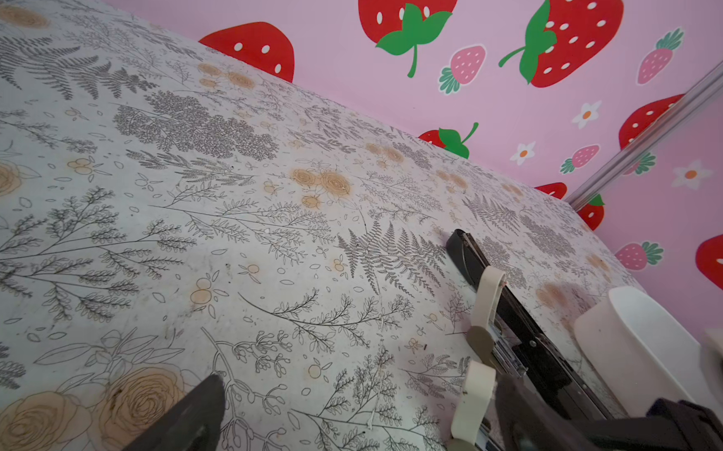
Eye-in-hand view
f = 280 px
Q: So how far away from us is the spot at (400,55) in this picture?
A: 52.2 centimetres
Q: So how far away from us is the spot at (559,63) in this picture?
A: 57.2 centimetres
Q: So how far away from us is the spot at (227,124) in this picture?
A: 33.6 centimetres
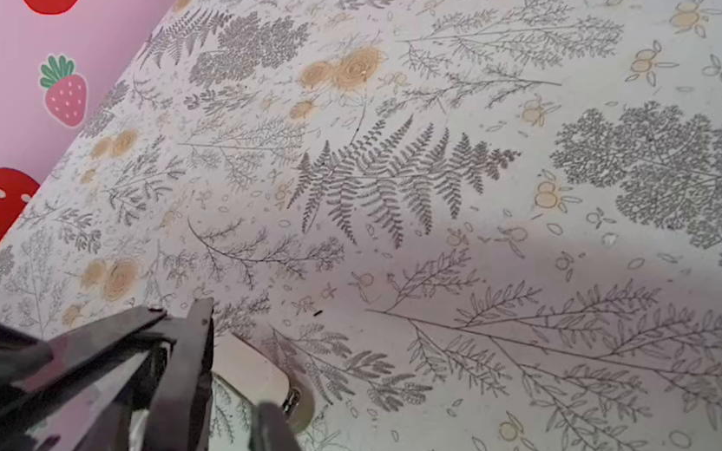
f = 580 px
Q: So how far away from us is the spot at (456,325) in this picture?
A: 35.0 centimetres
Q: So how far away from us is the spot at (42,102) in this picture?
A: 67.9 centimetres
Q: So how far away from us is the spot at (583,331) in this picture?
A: 32.6 centimetres
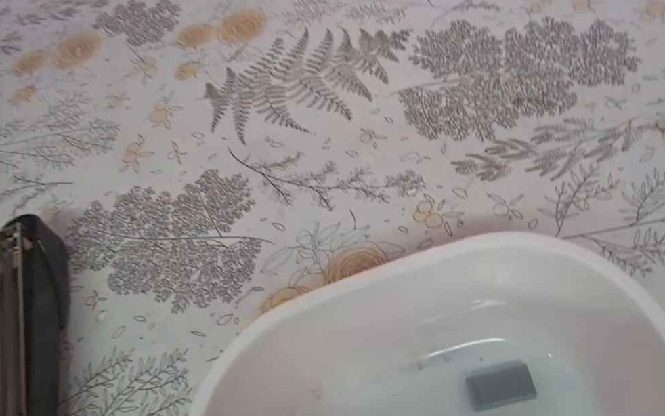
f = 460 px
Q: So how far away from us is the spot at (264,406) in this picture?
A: 17.8 centimetres
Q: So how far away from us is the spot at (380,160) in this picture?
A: 27.8 centimetres
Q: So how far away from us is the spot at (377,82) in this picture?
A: 31.4 centimetres
